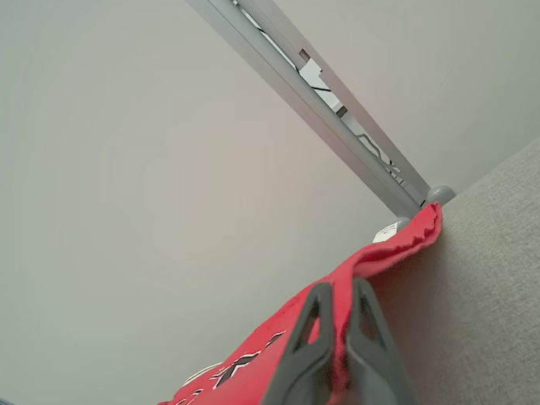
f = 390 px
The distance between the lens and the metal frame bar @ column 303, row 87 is 53.9 cm.
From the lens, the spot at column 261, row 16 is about 51.4 cm away.
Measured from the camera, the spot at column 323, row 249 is 63.9 cm away.
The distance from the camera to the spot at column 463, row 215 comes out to 24.5 cm.
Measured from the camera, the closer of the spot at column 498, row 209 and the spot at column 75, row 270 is the spot at column 498, row 209.
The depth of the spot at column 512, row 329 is 14.6 cm.
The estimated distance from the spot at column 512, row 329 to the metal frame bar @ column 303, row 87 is 44.7 cm.
